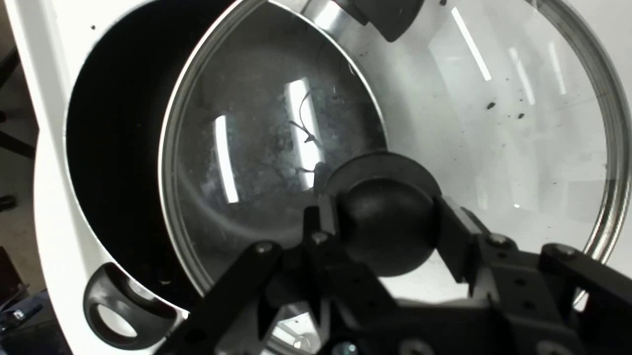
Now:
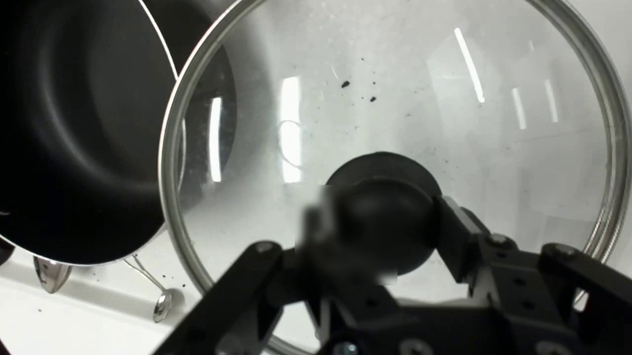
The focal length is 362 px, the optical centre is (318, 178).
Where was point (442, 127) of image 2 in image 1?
[596, 133]
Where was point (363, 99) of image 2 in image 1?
[510, 117]
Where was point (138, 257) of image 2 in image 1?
hidden
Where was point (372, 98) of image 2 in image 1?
[520, 116]
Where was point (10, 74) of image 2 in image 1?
[145, 147]
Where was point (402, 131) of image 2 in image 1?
[553, 142]
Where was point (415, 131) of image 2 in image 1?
[568, 140]
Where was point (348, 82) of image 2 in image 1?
[494, 103]
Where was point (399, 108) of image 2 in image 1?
[549, 121]
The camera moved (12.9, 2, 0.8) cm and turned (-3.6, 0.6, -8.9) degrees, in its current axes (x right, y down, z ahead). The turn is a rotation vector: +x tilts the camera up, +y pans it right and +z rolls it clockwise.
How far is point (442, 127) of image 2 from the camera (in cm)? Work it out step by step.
In image 1: (596, 133)
Lens distortion: small
With the camera's turn undone = (596, 133) rotated by (3.6, -0.6, 8.9) degrees = (597, 154)
Shift in x = 597 - 442 = 155 px
Pixels from centre = 597 - 318 = 279 px
Depth = (focal length * move right - pixels from centre * move ahead) / shift = (362 * 12.9 - 279 * 0.8) / 155 = (4669.8 - 223.2) / 155 = 4446.6 / 155 = 28.7 cm
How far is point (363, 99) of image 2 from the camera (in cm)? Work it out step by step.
In image 1: (510, 117)
Lens distortion: small
With the camera's turn undone = (510, 117) rotated by (3.6, -0.6, 8.9) degrees = (516, 124)
Shift in x = 516 - 363 = 153 px
Pixels from centre = 516 - 318 = 198 px
Depth = (focal length * move right - pixels from centre * move ahead) / shift = (362 * 12.9 - 198 * 0.8) / 153 = (4669.8 - 158.4) / 153 = 4511.4 / 153 = 29.5 cm
